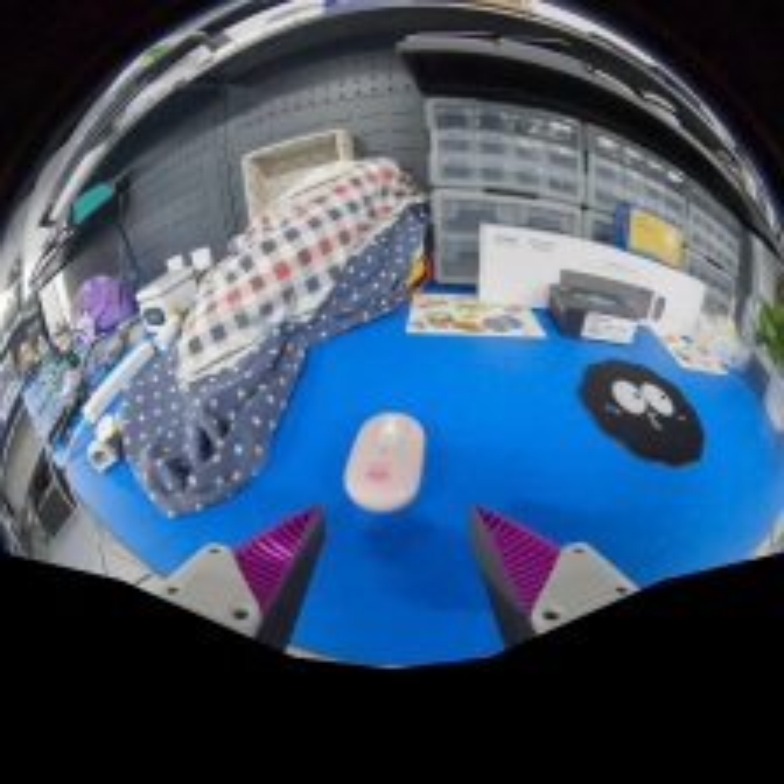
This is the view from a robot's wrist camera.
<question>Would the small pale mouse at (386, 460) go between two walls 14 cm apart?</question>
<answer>yes</answer>
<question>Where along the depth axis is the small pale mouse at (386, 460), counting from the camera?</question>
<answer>around 23.1 cm</answer>
